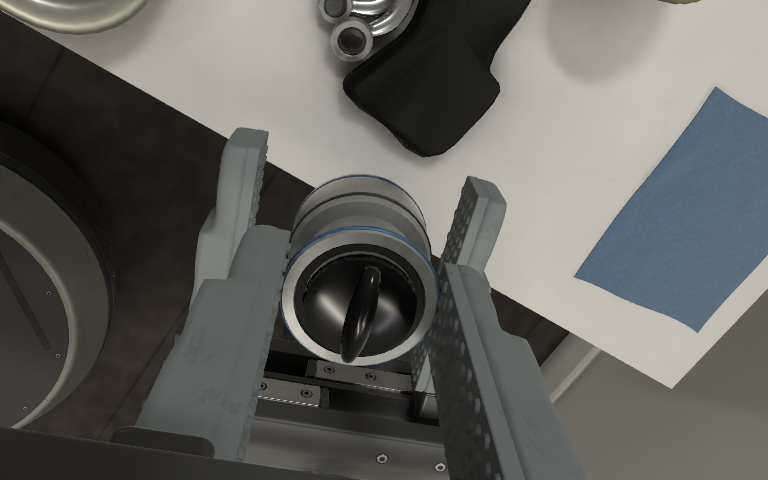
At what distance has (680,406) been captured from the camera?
1.318 m

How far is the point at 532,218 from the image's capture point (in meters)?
0.433

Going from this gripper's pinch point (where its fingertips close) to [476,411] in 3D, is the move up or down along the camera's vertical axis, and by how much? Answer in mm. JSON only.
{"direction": "down", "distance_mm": 19}

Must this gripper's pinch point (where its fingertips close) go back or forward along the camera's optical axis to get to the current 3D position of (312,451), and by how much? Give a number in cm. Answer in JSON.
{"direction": "forward", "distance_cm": 5.2}

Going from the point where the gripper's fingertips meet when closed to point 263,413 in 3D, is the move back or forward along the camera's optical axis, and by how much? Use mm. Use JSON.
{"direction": "forward", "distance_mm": 47}

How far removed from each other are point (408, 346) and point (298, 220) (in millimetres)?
44

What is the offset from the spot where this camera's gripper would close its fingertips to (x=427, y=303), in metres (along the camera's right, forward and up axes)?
(0.016, -0.009, -0.005)

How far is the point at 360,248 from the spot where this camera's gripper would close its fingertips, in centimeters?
1.7

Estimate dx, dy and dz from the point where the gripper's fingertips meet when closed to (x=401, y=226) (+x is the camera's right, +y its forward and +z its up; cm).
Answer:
(1.1, 0.2, 1.4)

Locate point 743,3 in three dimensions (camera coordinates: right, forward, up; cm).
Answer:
(23.7, 40.0, 15.6)

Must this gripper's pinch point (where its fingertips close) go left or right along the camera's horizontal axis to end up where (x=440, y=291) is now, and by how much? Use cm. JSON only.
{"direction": "right", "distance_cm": 2.0}

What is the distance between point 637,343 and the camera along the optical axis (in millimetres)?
533

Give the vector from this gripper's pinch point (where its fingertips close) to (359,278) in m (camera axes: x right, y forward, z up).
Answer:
(0.001, -0.018, 0.002)

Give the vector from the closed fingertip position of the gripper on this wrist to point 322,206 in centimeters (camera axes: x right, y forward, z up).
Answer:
(-1.0, 0.1, 1.9)

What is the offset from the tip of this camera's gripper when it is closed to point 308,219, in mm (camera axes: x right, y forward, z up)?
(-13, 2, 15)

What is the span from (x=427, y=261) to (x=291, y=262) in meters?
0.031

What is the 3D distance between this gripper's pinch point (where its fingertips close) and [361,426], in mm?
74

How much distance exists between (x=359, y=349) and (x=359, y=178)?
0.050 meters

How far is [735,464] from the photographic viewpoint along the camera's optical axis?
118.7cm

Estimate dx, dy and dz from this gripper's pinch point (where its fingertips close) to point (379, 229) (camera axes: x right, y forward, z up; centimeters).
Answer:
(0.5, -1.6, 1.2)
